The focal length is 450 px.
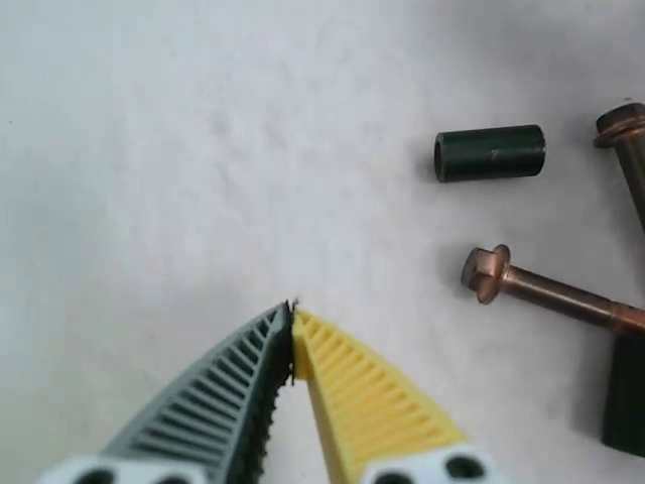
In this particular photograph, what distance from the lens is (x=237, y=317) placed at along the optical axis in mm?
183

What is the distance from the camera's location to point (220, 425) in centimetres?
8.9

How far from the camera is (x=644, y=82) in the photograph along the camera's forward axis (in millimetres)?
183

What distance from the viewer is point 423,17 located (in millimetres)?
204

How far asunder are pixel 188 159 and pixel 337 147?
6.7 centimetres

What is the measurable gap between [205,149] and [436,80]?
10.6 cm

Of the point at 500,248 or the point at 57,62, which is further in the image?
the point at 57,62

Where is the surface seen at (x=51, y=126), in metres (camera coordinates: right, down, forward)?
(-0.130, -0.057, 0.219)

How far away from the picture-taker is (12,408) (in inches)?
7.25

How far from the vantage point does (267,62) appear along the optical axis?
0.696 ft

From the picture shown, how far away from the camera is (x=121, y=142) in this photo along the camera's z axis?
0.211 meters

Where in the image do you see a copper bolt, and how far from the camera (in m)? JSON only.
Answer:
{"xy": [544, 290], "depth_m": 0.160}

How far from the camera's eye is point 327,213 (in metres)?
0.189

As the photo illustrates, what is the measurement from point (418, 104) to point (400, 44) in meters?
0.031

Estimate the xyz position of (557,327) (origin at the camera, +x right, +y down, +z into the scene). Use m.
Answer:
(0.085, 0.030, 0.165)

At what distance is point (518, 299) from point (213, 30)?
184 millimetres

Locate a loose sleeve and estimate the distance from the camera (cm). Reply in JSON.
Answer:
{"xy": [491, 153], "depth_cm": 16.8}
